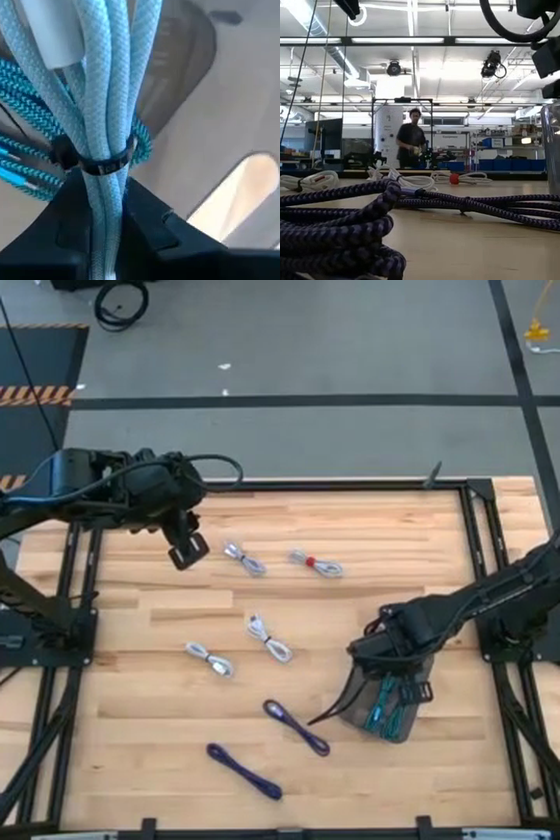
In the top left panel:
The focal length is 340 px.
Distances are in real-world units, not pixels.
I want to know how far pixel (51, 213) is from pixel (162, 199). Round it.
14 cm.
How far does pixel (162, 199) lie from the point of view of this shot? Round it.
20 cm.
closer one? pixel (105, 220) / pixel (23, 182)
Pixel (105, 220).
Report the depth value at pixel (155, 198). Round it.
9 cm.
